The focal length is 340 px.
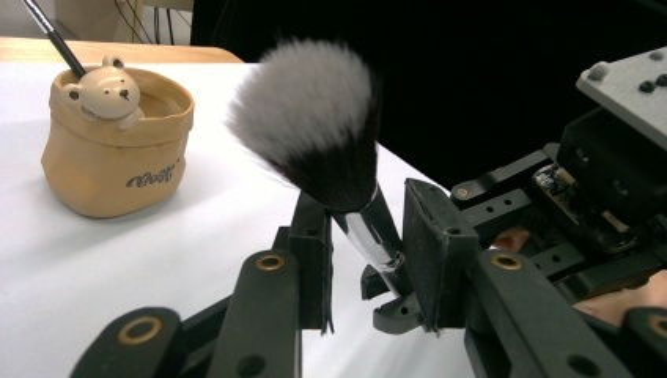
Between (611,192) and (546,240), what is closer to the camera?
(611,192)

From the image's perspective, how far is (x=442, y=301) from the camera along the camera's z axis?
82mm

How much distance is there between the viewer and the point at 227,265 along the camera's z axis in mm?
239

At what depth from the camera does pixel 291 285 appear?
0.065 m

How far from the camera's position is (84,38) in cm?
158.0

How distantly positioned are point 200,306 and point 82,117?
126mm

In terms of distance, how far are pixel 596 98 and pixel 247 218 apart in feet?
0.780

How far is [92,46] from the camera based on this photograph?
1.418 ft

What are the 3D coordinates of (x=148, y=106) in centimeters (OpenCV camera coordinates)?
(-13.8, -6.2, 25.4)

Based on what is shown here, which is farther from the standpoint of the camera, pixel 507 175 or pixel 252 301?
pixel 507 175

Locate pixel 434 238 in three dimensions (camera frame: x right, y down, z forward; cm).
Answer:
(2.4, 1.2, 8.1)

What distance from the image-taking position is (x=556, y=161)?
0.169m

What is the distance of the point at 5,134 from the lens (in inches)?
9.74

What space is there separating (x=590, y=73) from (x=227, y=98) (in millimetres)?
387

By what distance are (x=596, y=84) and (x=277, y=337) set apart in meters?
0.143

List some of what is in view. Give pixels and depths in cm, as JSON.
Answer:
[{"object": "makeup brush", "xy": [315, 118], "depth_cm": 6.5}]

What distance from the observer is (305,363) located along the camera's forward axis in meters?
0.207
